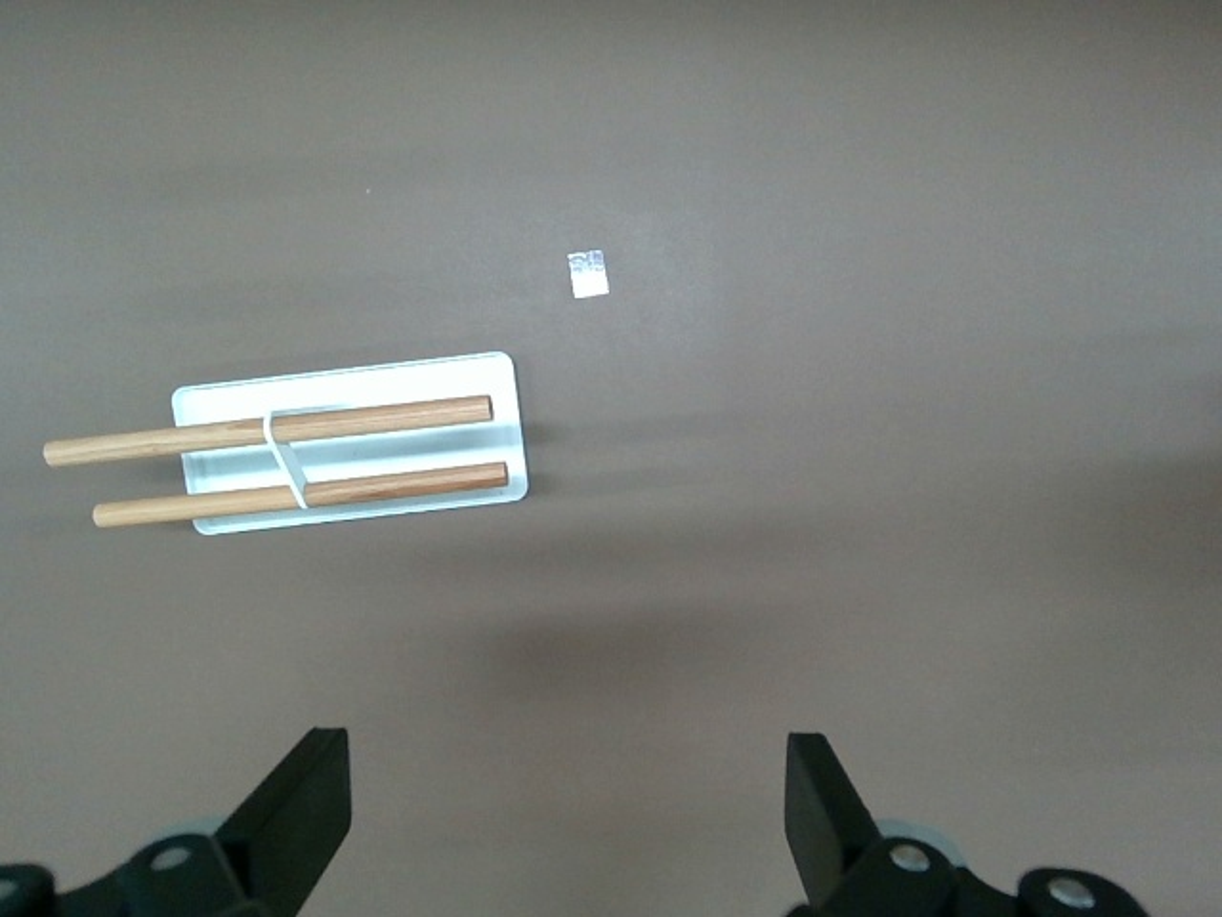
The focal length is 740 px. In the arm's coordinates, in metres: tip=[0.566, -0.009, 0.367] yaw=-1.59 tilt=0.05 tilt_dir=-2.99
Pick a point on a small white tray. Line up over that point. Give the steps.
Small white tray: pixel (482, 373)
Where the gripper would land: (598, 482)
Gap right in the image ≈ -0.080 m
Gap up in the image ≈ 0.079 m
Image right, in the arm's axes = (cos(yaw), sin(yaw)) = (cos(-1.59), sin(-1.59)) = (-0.019, -1.000)
Image up, in the arm's axes = (-sin(yaw), cos(yaw)) = (1.000, -0.019)
Move = gap right * image right + gap up * image up = -0.080 * (-0.019, -1.000) + 0.079 * (1.000, -0.019) = (0.081, 0.078) m
New position = tip + move = (0.566, -0.009) + (0.081, 0.078) = (0.647, 0.069) m
Length of the move = sqrt(0.081^2 + 0.078^2) = 0.112 m
Lined up already (within 0.02 m)? 0.112 >= 0.02, so no
